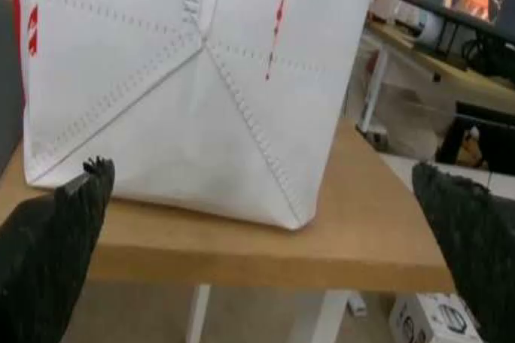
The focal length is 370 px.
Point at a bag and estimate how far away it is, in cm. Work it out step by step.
Position in the image: (190, 30)
Opposite edges: (22, 65), (351, 65)
Span in pixels = 351 - 22 = 329 px
Actual span ≈ 21.0 cm
Depth = focal length · actual span / span in pixels = 370 · 21.0 / 329 = 23.6 cm
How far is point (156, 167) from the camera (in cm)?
24.0
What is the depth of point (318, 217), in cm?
30.2
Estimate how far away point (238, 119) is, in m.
0.233
